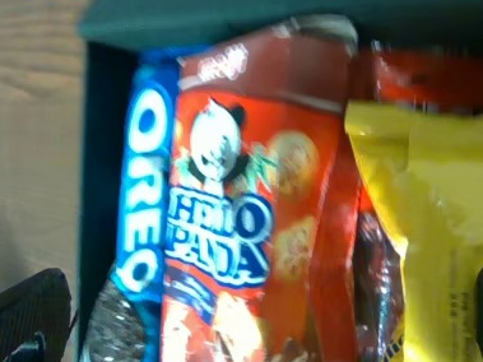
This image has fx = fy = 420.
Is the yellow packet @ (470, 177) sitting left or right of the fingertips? right
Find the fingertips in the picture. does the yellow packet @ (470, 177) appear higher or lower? higher
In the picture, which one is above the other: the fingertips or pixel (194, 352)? the fingertips
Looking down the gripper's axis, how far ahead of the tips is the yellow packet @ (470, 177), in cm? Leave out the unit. 1.9
